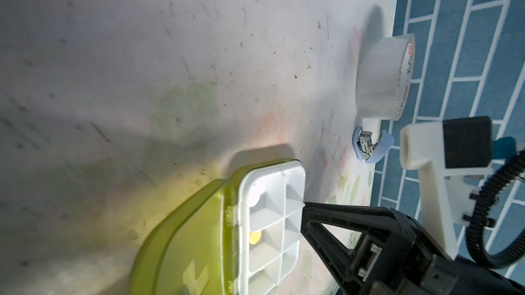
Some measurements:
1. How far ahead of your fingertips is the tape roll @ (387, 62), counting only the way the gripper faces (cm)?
Approx. 19.1 cm.
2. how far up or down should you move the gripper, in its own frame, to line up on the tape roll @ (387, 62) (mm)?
Up by 90 mm.
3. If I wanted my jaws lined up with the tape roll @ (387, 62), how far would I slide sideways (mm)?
Right by 123 mm.
